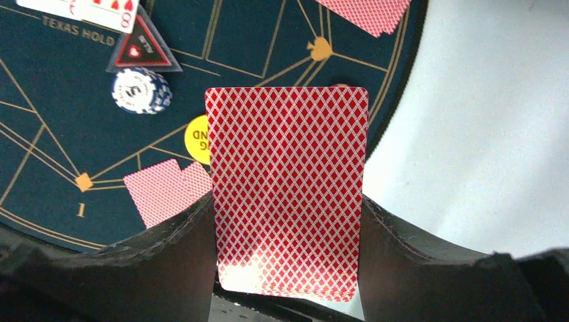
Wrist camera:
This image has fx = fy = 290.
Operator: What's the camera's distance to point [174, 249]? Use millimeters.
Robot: ~82 mm
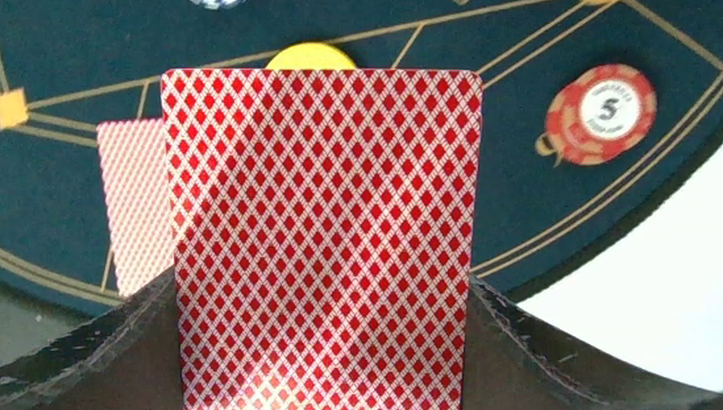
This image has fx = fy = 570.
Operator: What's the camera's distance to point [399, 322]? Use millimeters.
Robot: ~119 mm
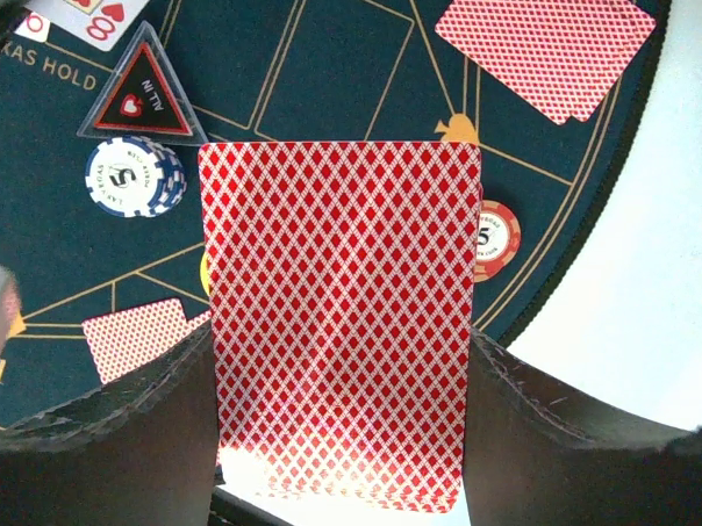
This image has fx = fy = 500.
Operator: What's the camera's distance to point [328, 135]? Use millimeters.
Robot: ~281 mm
